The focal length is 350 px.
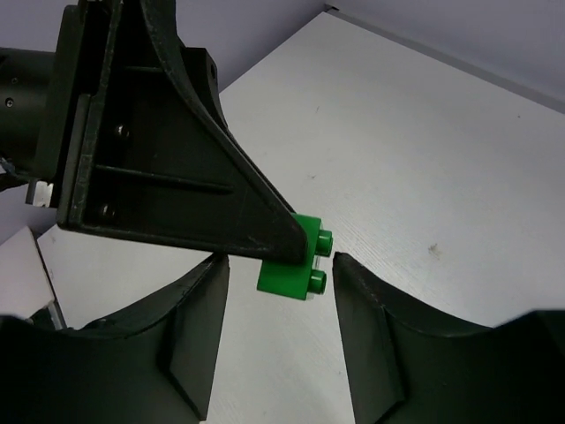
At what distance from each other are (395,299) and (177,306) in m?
0.056

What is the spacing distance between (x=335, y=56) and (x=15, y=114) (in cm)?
58.0

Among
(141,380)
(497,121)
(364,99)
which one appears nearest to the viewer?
(141,380)

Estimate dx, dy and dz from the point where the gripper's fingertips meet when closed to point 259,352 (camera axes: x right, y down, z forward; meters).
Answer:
(-0.023, 0.145, 0.257)

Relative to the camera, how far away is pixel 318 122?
55.7 centimetres

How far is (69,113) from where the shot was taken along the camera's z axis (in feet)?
0.399

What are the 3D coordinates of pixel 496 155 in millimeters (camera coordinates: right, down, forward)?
(280, -72, 445)

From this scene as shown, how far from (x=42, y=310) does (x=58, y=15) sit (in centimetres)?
43.2

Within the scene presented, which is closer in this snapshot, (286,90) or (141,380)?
(141,380)

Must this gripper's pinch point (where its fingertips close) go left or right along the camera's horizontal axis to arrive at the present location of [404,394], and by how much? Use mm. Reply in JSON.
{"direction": "right", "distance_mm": 22}

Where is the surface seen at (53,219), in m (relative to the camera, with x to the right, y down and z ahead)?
(-0.429, 0.017, 0.654)

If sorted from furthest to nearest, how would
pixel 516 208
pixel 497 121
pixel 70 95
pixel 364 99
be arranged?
pixel 364 99 > pixel 497 121 > pixel 516 208 > pixel 70 95

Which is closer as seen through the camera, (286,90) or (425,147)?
(425,147)

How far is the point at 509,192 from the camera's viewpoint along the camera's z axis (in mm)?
417

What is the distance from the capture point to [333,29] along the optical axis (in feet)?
2.179

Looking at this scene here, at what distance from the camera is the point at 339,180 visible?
492mm

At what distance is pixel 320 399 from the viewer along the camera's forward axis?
0.365 m

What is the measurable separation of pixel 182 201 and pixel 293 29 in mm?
719

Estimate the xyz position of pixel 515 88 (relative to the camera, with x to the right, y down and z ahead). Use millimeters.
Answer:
(335, -173, 488)

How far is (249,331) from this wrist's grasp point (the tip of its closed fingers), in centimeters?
30.3

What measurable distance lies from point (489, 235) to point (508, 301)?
7.7cm

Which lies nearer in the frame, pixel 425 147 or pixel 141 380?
pixel 141 380

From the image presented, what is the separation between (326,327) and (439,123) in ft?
1.068

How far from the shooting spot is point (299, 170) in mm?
520

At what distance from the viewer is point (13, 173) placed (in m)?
0.154

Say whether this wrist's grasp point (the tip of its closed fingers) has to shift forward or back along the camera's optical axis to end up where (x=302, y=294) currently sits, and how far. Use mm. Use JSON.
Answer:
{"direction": "back", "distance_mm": 24}

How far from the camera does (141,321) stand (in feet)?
0.246
